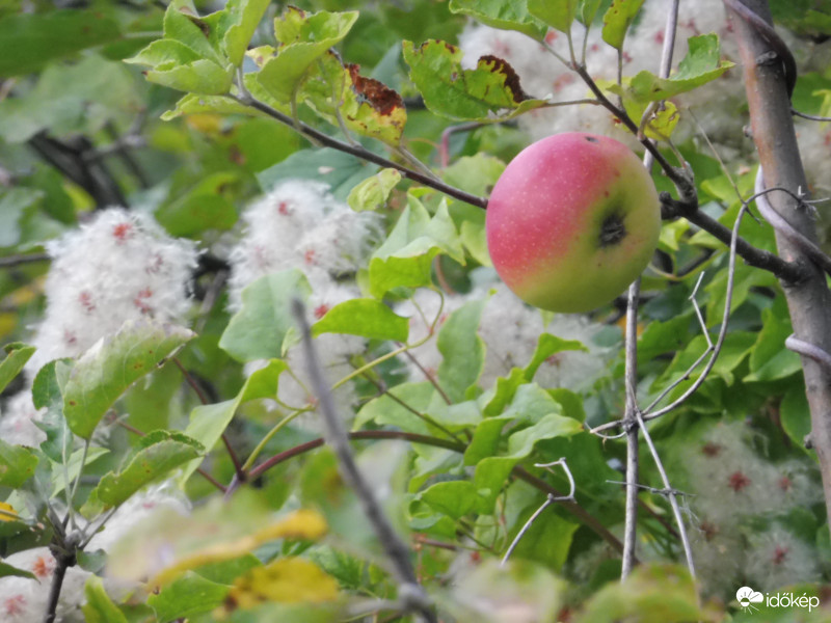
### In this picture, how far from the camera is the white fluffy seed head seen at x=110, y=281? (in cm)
Around 56.3 cm

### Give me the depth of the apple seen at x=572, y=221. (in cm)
Around 42.8 cm

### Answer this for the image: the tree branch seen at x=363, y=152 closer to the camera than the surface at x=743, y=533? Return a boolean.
True

